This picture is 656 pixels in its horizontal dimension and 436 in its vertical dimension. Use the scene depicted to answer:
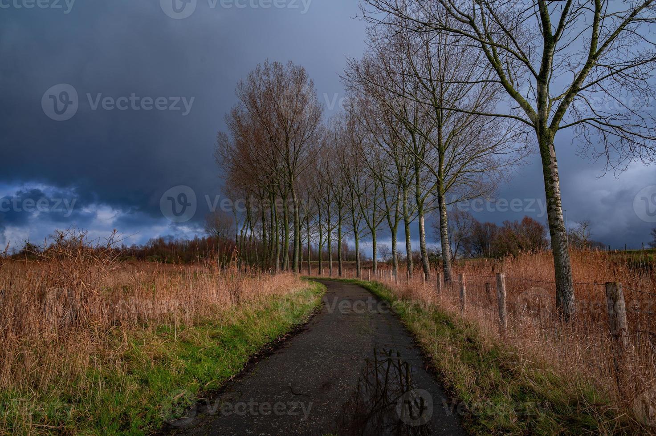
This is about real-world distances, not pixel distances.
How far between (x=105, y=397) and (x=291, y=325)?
4.79 meters

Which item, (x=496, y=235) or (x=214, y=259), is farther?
(x=496, y=235)

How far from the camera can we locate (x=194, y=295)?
7047 millimetres

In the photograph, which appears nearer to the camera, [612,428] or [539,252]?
[612,428]

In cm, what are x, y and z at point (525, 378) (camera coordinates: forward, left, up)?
(378, -244, -199)

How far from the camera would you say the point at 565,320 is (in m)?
5.88

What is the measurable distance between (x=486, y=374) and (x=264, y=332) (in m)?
4.32

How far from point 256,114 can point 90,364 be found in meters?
15.7

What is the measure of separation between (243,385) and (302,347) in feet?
6.14

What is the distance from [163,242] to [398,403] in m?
19.0

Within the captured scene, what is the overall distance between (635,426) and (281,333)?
230 inches

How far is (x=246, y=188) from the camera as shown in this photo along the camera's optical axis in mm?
22406

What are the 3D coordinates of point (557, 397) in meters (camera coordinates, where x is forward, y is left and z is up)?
(3.21, -2.41, -1.88)

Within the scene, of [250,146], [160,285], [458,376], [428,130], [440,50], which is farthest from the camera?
[250,146]

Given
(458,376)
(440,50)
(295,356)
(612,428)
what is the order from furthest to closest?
(440,50) > (295,356) > (458,376) > (612,428)

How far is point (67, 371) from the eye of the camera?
3.62 meters

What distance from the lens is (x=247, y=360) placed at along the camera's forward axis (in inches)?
205

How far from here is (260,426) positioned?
3182 millimetres

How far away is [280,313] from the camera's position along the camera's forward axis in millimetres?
8312

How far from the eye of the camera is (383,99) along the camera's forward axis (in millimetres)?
11797

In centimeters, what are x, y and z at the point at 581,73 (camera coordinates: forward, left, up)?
(670, -555, 316)

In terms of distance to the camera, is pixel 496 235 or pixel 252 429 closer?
pixel 252 429

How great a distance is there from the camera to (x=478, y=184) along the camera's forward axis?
1473cm
